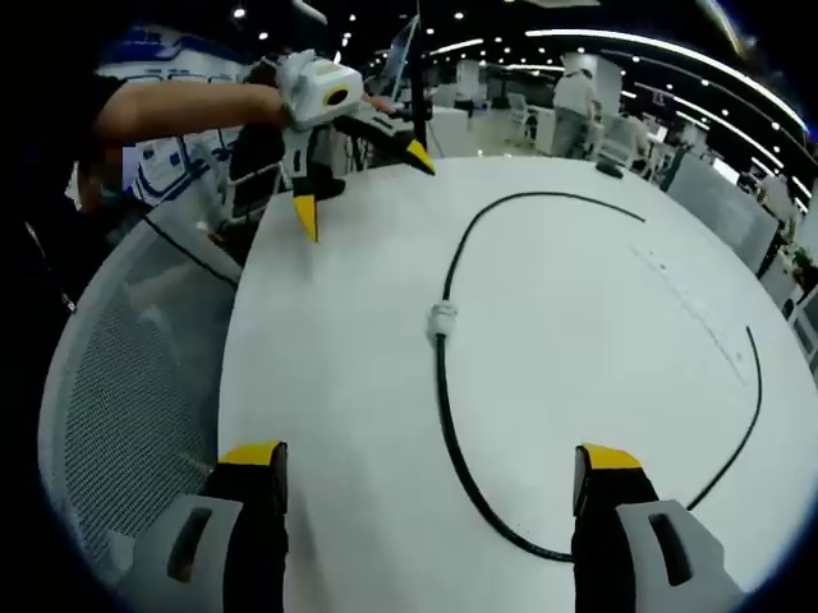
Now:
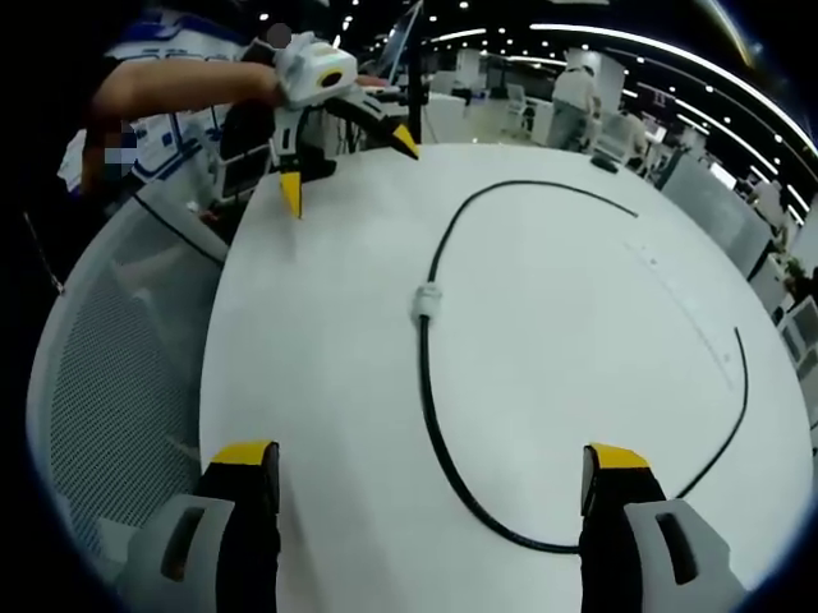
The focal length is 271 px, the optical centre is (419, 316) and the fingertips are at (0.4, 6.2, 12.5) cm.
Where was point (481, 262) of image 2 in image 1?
[494, 277]
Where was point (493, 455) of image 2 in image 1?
[510, 467]
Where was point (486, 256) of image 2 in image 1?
[498, 270]
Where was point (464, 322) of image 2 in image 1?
[479, 338]
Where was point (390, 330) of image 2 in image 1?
[407, 349]
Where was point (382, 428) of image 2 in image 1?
[401, 443]
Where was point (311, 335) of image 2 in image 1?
[328, 354]
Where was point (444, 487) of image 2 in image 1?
[461, 497]
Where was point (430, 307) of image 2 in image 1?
[446, 325]
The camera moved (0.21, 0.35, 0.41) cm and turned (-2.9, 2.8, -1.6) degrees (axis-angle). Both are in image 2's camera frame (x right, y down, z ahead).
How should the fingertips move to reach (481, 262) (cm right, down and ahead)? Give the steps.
Same point in image 1: (494, 277)
Lens distortion: small
Without the rotation = (494, 277) rotated by (2.9, -2.8, 1.6) degrees = (482, 265)
Disparity in y = 265 - 262 = 3 px, too small to triangulate
Estimated depth ≈ 28.2 cm
Right of the camera ≈ 6.6 cm
Down from the camera ≈ -5.9 cm
Offset = (right, down, depth) - fingertips = (6.6, -5.9, 28.2) - (0.4, 6.2, 12.5) = (6.2, -12.1, 15.7) cm
Is that point where the fingertips would close? no
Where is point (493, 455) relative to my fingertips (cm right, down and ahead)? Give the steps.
Same point in image 1: (510, 467)
Lens distortion: too large to triangulate
Estimated depth ≈ 16.1 cm
Right of the camera ≈ 5.0 cm
Down from the camera ≈ 9.3 cm
Offset = (right, down, depth) - fingertips = (5.0, 9.3, 16.1) - (0.4, 6.2, 12.5) = (4.6, 3.1, 3.6) cm
Is that point where the fingertips would close? no
